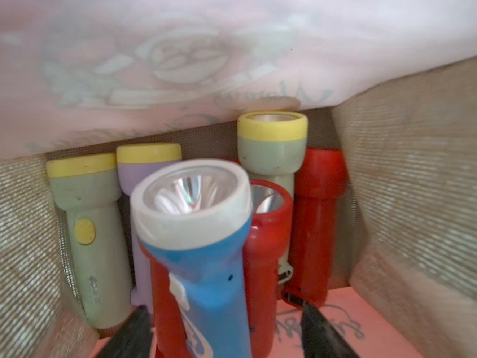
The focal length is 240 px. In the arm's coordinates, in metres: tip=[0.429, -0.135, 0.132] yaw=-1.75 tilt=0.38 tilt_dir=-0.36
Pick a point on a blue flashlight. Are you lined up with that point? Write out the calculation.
Blue flashlight: pixel (205, 273)
Where the gripper would land: (223, 293)
Error right in the image ≈ -0.008 m
Error up in the image ≈ 0.014 m
Image right, in the arm's axes = (cos(yaw), sin(yaw)) = (cos(-1.75), sin(-1.75)) = (-0.178, -0.984)
Image up, in the arm's axes = (-sin(yaw), cos(yaw)) = (0.984, -0.178)
Move = error right * image right + error up * image up = -0.008 * (-0.178, -0.984) + 0.014 * (0.984, -0.178) = (0.015, 0.005) m
Goal = tip + move = (0.429, -0.135) + (0.015, 0.005) = (0.444, -0.130) m
Length of the move = sqrt(0.015^2 + 0.005^2) = 0.016 m
Lined up (within 0.02 m)? 0.016 < 0.02, so yes
